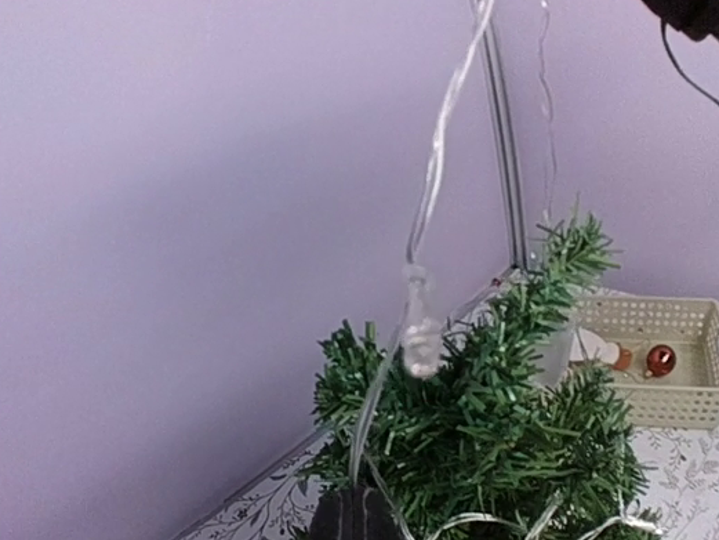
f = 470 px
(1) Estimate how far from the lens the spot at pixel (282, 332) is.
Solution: 64.0 centimetres.
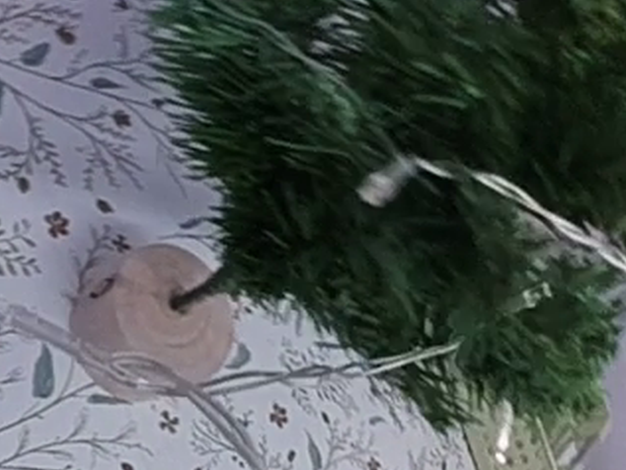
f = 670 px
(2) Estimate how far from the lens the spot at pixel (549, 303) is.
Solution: 20.0 centimetres.
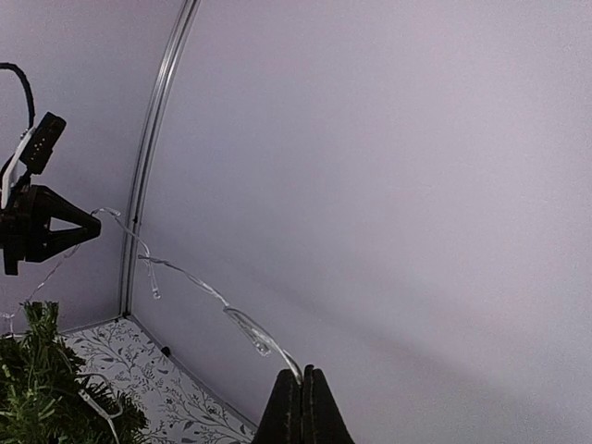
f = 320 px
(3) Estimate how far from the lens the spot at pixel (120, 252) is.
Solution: 75.1 centimetres.
